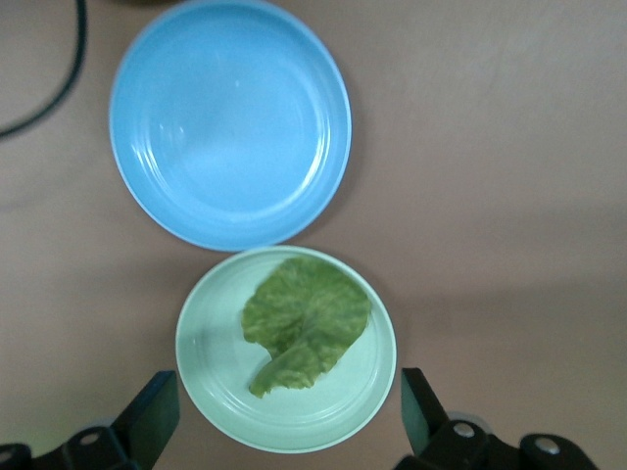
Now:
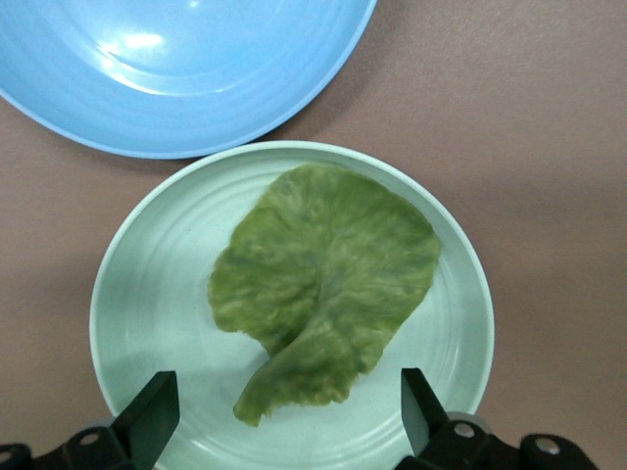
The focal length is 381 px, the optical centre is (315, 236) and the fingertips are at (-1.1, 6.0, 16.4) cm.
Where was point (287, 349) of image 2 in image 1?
[281, 355]
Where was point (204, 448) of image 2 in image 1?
[230, 409]
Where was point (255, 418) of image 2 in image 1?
[261, 393]
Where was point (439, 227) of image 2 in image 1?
[370, 298]
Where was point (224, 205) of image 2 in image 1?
[253, 272]
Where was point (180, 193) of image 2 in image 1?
[230, 266]
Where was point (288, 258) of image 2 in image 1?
[287, 304]
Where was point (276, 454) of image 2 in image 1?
[271, 417]
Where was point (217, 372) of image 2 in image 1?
[241, 364]
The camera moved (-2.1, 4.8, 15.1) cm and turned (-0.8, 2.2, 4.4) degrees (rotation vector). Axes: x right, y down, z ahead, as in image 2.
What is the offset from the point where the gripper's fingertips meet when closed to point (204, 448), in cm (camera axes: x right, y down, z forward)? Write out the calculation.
Same point in image 1: (230, 409)
Lens distortion: small
Corrected for the turn = (230, 409) rotated by (0.8, -2.2, -4.4) degrees = (229, 411)
Parallax in y = 411 - 448 = -37 px
Pixels from centre = 411 - 236 = 175 px
Depth = (focal length · move down - pixels from centre · move ahead) / parallax = (381 · 4.8 - 175 · 15.1) / (-37) = (1828.8 - 2642.5) / (-37) = -813.7 / (-37) = 22.0 cm
Right of the camera ≈ -6.5 cm
Down from the camera ≈ 12.5 cm
Offset = (right, down, depth) - fingertips = (-6.5, 12.5, 22.0) - (-1.1, 6.0, 16.4) = (-5.4, 6.5, 5.6) cm
Would the fingertips close on that exact spot? no
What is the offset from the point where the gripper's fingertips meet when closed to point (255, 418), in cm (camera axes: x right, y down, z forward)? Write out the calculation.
Same point in image 1: (261, 393)
Lens distortion: small
Corrected for the turn = (261, 393) rotated by (0.8, -2.2, -4.4) degrees = (258, 392)
Parallax in y = 392 - 418 = -26 px
Pixels from centre = 392 - 236 = 156 px
Depth = (focal length · move down - pixels from centre · move ahead) / parallax = (381 · 4.8 - 156 · 15.1) / (-26) = (1828.8 - 2355.6) / (-26) = -526.8 / (-26) = 20.3 cm
Right of the camera ≈ -3.3 cm
Down from the camera ≈ 9.9 cm
Offset = (right, down, depth) - fingertips = (-3.3, 9.9, 20.3) - (-1.1, 6.0, 16.4) = (-2.2, 3.9, 3.9) cm
Would the fingertips close on that exact spot? no
